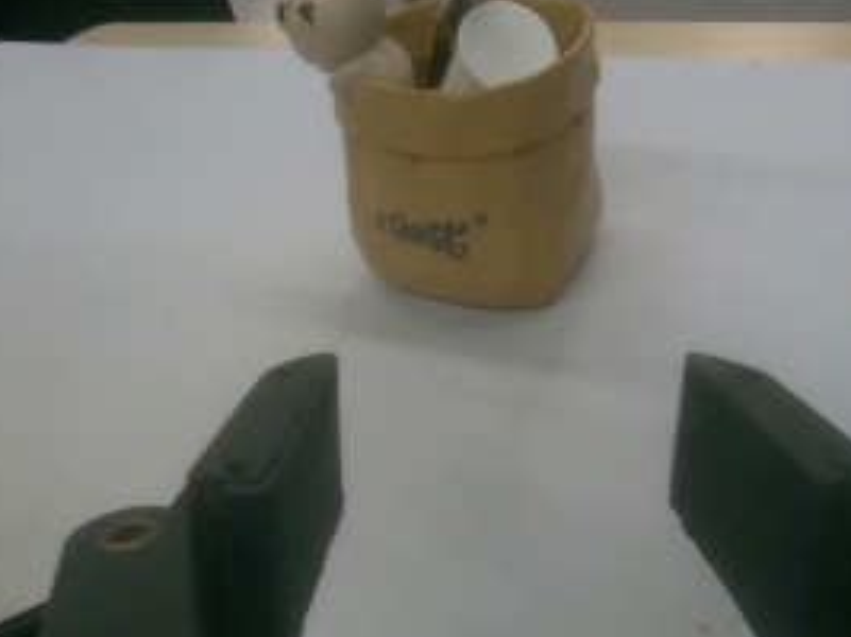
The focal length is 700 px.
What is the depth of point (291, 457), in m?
0.078
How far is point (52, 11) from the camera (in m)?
1.261
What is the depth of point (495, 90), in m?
0.174
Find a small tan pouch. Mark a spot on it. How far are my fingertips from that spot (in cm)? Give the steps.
Where the fingertips would meet: pixel (503, 397), depth ≈ 11.2 cm
Small tan pouch: pixel (470, 164), depth ≈ 18.9 cm
Forward = object depth - fingertip depth = 18.9 - 11.2 = 7.7 cm
Right of the fingertips ≈ -0.3 cm
Down from the fingertips ≈ -5.9 cm
Distance = √(forward² + right² + down²) = √(7.7² + (-0.3)² + (-5.9)²) = 9.7 cm
